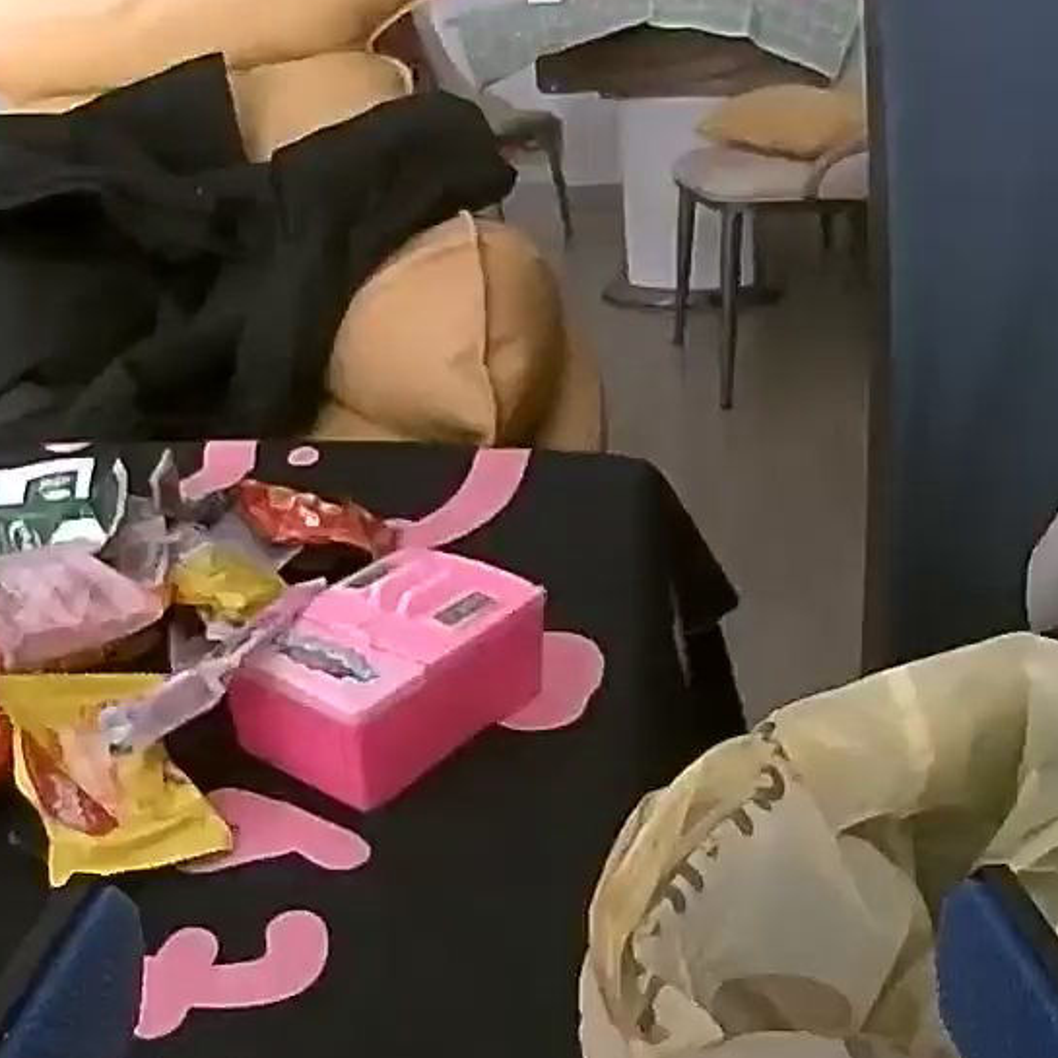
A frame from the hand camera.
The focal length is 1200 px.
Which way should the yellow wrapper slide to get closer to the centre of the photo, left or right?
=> Right.
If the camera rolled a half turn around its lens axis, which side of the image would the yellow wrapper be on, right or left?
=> Right.
